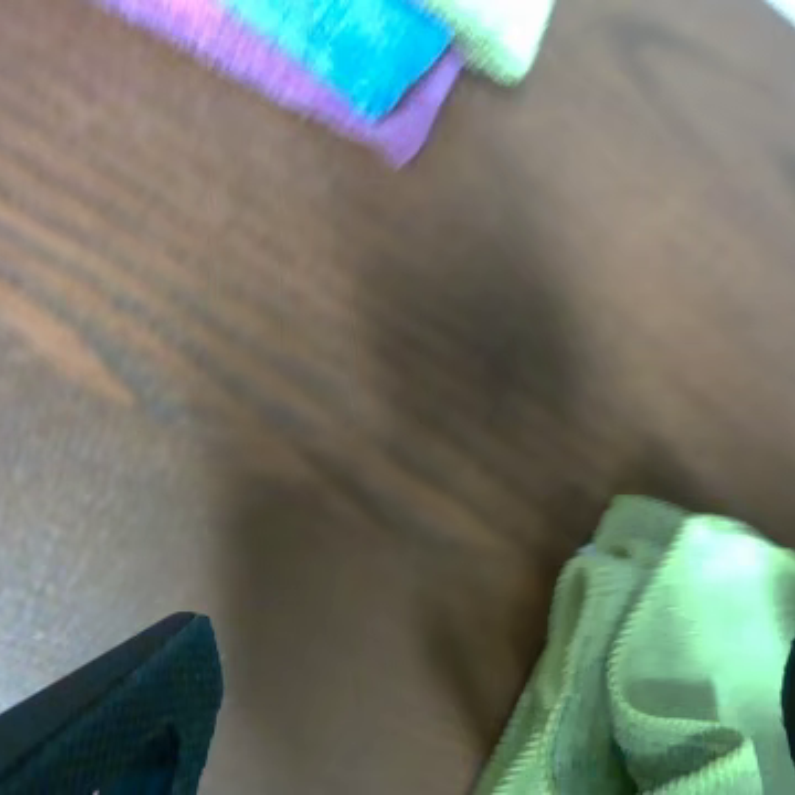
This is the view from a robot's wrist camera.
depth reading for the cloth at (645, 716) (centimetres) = 19.2
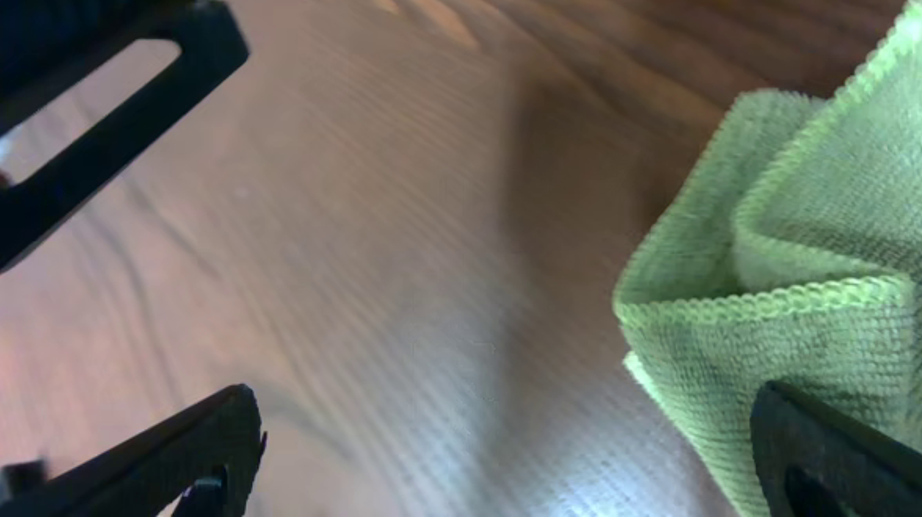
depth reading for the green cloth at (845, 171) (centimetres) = 10.6
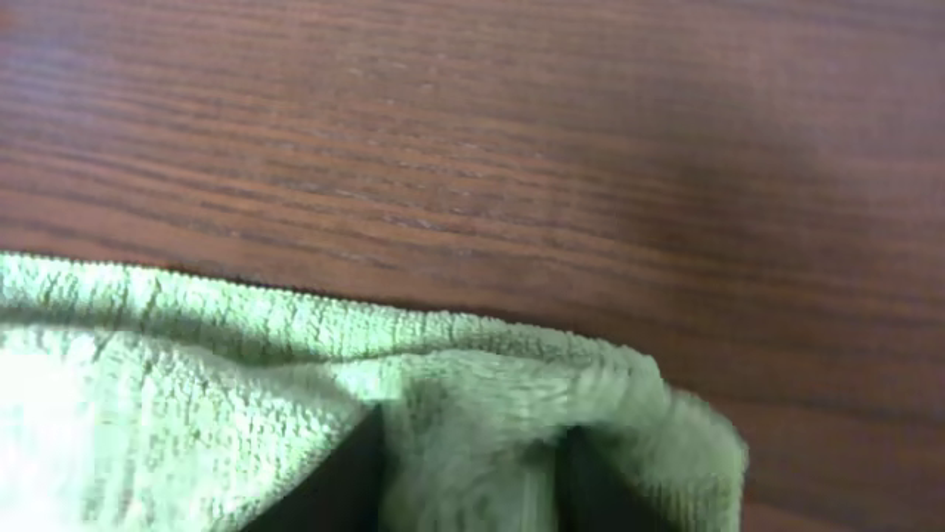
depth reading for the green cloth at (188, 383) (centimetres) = 12.4
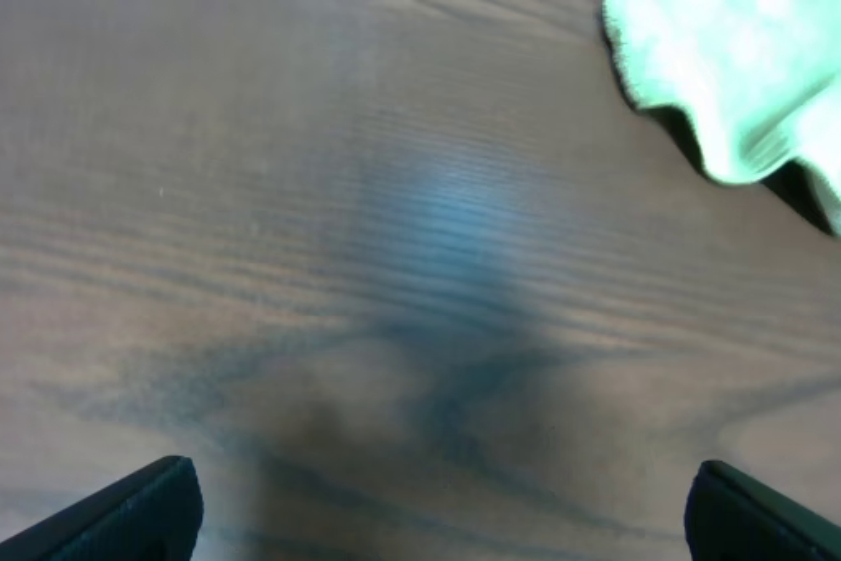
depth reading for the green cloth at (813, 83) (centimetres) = 31.5
